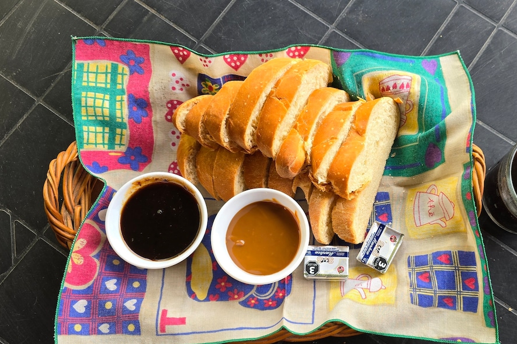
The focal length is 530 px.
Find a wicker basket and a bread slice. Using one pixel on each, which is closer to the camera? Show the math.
Wicker basket: pixel (85, 191), depth ~ 48.2 cm
Bread slice: pixel (364, 147), depth ~ 42.9 cm
Comparison: 42.9 < 48.2
Closer to the camera: bread slice
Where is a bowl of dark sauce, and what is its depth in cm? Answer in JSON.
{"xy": [156, 220], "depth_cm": 45.5}
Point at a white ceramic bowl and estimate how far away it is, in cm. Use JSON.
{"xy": [117, 216], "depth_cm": 44.9}
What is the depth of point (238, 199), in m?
0.445
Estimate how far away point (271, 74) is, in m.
0.439
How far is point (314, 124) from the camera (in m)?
0.432
